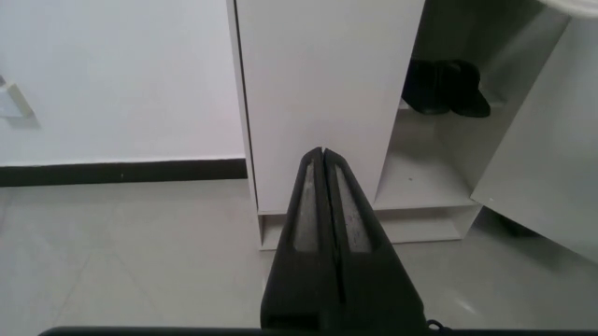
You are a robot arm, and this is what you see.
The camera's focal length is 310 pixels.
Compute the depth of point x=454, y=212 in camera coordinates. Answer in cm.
73.6
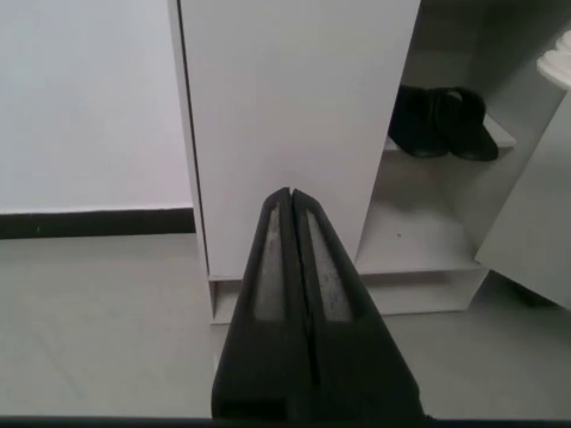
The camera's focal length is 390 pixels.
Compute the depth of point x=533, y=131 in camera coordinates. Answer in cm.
55.8
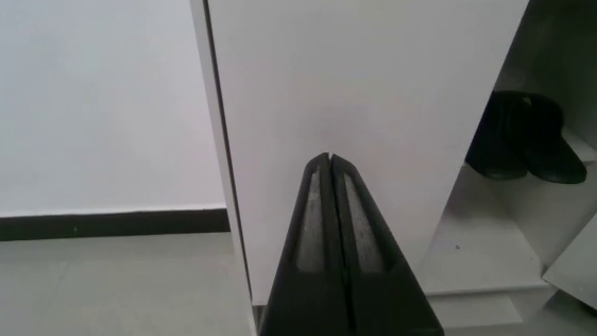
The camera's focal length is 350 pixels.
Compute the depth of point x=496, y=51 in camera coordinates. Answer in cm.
26.8
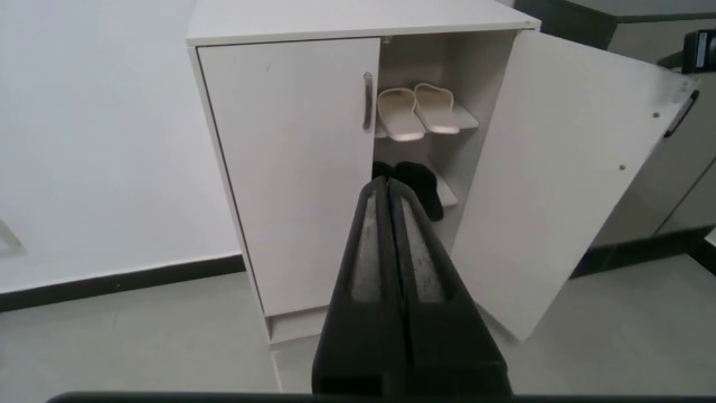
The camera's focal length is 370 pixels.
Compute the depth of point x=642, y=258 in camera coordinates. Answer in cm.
118.2
